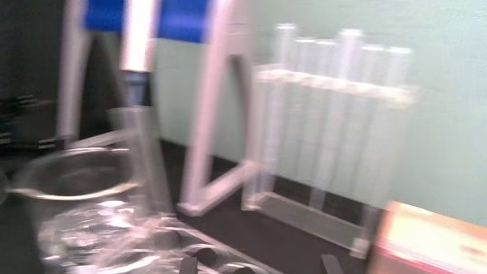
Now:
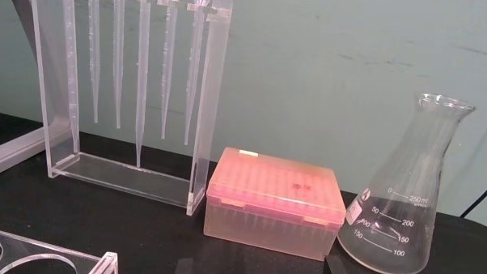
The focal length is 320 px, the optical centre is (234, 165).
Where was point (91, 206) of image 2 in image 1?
[278, 237]
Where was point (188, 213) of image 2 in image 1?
[357, 256]
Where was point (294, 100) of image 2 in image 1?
[461, 144]
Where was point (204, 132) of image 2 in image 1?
[376, 190]
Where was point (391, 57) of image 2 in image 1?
out of view
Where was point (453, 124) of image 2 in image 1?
out of view
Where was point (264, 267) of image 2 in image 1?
out of view
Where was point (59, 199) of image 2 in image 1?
[255, 228]
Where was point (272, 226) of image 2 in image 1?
out of view
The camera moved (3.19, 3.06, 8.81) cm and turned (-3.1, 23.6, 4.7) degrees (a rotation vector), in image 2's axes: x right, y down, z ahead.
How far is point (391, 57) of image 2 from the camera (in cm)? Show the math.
In image 1: out of view, so can't triangulate
Estimated depth ≈ 60.9 cm
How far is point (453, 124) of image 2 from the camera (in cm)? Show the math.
In image 1: out of view, so can't triangulate
Estimated depth ≈ 24.3 cm
